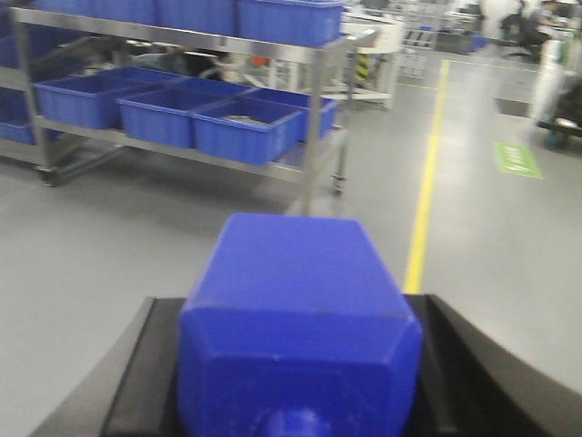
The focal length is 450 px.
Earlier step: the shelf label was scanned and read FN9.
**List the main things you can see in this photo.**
A blue object is in front of the dark gripper, with blue bins on metal shelving, a grey floor and a yellow floor line behind it.

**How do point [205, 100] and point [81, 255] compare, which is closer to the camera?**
point [81, 255]

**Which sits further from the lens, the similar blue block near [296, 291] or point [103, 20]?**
point [103, 20]

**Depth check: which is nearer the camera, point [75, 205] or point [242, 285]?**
point [242, 285]

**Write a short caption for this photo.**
A blue object up close at a gripper, with a shelving rack of bins in the background.

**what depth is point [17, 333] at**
1.49 metres

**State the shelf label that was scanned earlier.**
The shelf label scanned earlier was FN9.

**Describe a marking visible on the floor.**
A straight yellow line runs along the grey floor.

